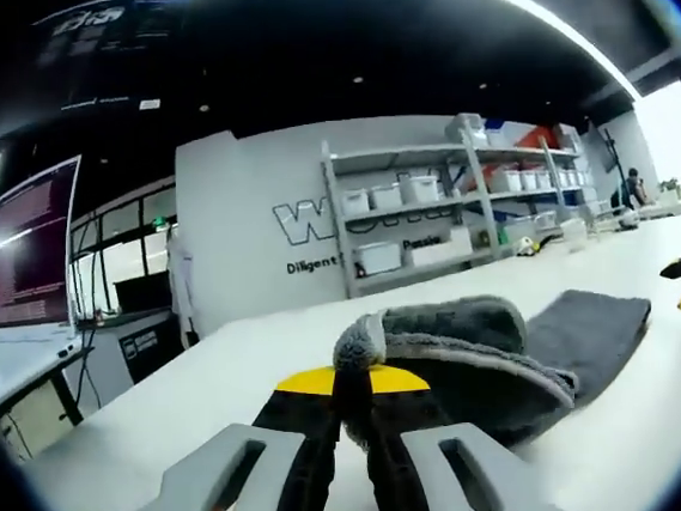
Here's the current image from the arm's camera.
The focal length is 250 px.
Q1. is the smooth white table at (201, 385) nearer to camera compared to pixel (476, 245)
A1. yes

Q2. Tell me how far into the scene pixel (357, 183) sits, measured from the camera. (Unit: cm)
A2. Its depth is about 274.4 centimeters.

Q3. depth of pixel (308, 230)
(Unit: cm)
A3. 267.1 centimeters, roughly.

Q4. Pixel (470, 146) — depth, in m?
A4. 2.222 meters.

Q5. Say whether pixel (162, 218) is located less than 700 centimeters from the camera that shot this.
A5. yes

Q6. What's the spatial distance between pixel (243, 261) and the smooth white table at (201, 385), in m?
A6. That's roughly 2.313 meters.

